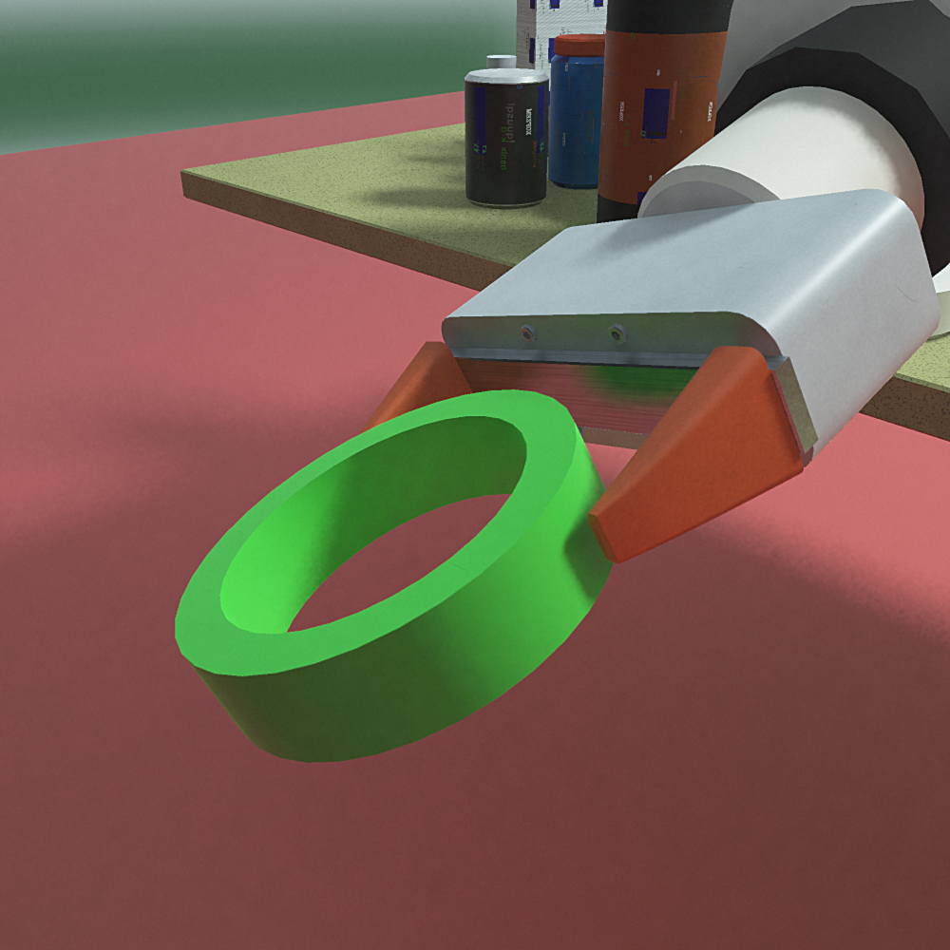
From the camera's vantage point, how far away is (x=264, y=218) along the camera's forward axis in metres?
0.959

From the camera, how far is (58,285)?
2902 mm

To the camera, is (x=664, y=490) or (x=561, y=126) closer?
(x=664, y=490)

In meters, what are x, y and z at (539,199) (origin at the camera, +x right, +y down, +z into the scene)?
(0.058, -0.248, 0.887)

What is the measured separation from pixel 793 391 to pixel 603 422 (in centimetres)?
6.0

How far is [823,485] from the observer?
5.926 ft

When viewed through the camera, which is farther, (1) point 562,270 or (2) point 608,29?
(2) point 608,29

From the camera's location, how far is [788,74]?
0.925 feet

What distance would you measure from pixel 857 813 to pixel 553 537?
43.39 inches

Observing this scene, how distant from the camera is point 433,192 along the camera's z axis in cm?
94.3

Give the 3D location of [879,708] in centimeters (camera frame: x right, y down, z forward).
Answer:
(52.7, 30.4, 128.6)

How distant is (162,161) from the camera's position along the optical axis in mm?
4512

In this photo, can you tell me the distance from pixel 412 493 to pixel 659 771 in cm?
102.5

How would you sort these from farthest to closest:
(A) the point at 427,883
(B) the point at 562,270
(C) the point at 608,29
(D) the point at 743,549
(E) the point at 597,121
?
(D) the point at 743,549, (A) the point at 427,883, (E) the point at 597,121, (C) the point at 608,29, (B) the point at 562,270

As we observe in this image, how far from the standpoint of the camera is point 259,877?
41.83 inches

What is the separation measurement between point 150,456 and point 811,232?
1.857m

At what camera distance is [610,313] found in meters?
0.230

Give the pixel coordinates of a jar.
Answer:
(576, 110)
